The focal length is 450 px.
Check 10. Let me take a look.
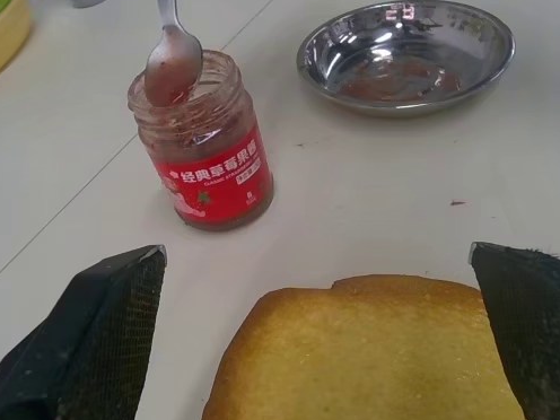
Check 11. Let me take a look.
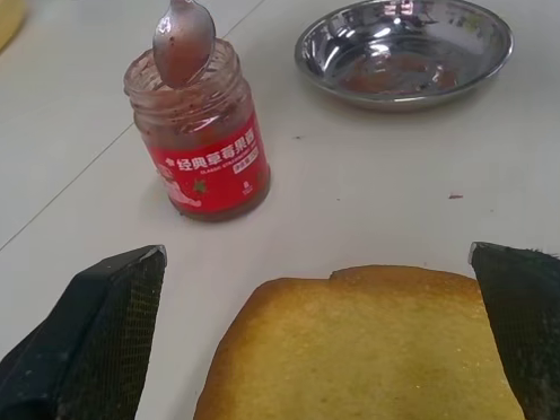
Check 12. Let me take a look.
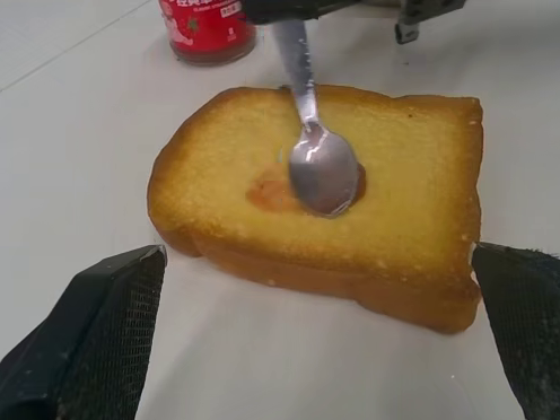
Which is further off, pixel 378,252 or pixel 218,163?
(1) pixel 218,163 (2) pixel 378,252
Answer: 1
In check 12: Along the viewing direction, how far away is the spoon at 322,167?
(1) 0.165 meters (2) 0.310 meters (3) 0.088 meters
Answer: 1
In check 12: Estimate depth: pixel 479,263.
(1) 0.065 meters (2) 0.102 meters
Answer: 2
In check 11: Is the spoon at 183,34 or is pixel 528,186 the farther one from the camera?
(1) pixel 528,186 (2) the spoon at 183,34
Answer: 1
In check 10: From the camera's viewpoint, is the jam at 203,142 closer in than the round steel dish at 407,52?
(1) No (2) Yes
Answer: 2
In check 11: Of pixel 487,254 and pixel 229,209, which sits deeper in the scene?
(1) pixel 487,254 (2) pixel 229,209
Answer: 2
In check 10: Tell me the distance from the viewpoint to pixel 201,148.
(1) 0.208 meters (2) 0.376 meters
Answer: 1
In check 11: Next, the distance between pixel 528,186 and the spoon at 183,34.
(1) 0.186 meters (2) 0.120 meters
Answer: 1
